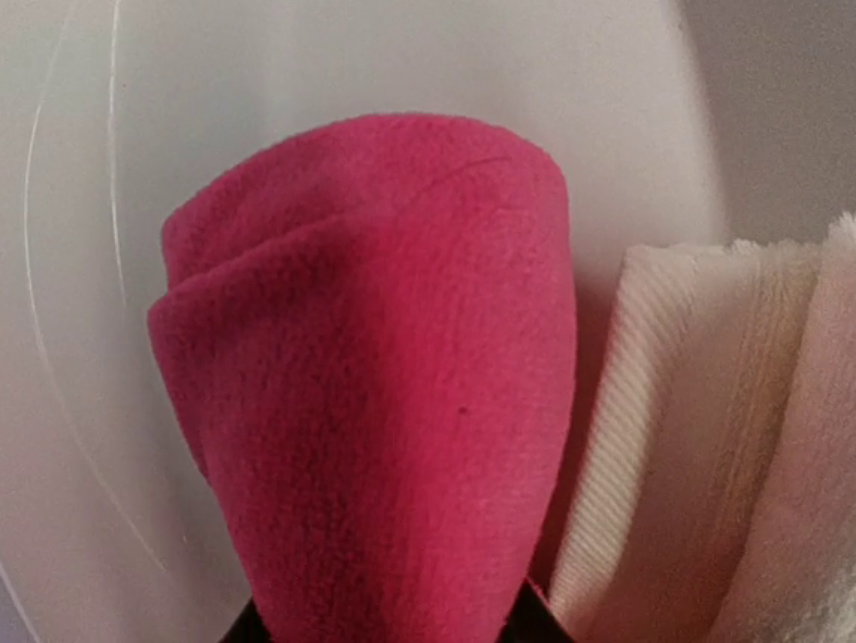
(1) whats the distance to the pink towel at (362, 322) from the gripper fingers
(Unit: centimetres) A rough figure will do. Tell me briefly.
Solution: The pink towel at (362, 322) sits 6 centimetres from the gripper's fingertips.
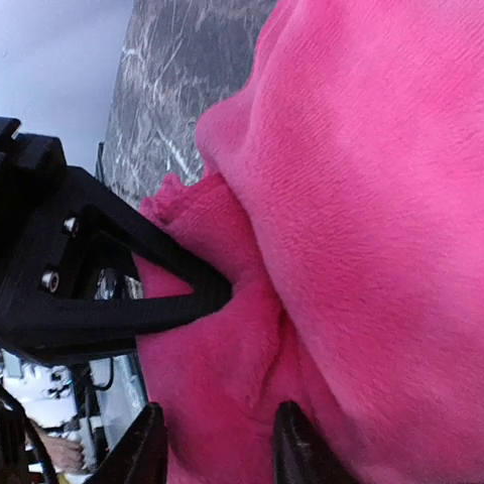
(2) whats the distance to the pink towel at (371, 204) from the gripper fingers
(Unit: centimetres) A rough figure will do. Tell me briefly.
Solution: The pink towel at (371, 204) sits 7 centimetres from the gripper's fingertips.
